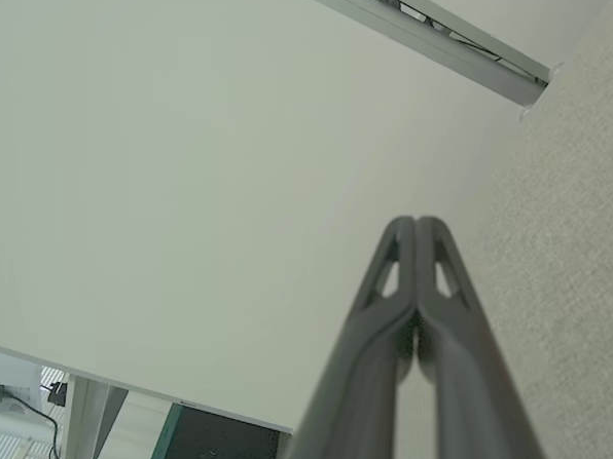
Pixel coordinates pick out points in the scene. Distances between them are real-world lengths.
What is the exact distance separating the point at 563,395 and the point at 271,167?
25.42 inches

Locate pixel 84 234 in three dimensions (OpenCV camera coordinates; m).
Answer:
(-0.371, 0.006, 0.970)

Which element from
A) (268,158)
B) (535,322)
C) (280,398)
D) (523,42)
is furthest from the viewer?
(280,398)

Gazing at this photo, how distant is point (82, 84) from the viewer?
0.781 meters

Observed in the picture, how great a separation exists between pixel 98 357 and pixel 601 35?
45.95 inches

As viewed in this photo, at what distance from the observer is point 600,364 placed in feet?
0.637

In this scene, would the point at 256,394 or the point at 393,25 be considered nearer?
the point at 393,25

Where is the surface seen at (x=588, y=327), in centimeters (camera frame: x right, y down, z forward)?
(12.5, 4.5, 20.8)

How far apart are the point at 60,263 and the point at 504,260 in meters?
0.914

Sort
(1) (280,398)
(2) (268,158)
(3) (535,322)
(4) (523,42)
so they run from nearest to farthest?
1. (3) (535,322)
2. (4) (523,42)
3. (2) (268,158)
4. (1) (280,398)

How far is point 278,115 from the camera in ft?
2.453

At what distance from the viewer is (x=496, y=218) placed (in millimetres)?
349

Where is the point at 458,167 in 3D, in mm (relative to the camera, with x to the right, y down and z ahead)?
(230, -96, 744)

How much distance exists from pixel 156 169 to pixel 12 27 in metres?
0.258

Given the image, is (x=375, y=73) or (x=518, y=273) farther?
(x=375, y=73)

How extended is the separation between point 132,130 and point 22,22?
0.188 m

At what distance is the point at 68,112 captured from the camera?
2.676 feet

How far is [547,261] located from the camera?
25.8cm

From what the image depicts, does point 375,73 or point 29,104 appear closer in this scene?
point 375,73

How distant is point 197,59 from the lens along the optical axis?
71.9 centimetres

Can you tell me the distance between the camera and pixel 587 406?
0.194 meters

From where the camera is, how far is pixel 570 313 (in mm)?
223

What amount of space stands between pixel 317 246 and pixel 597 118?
65.7 centimetres
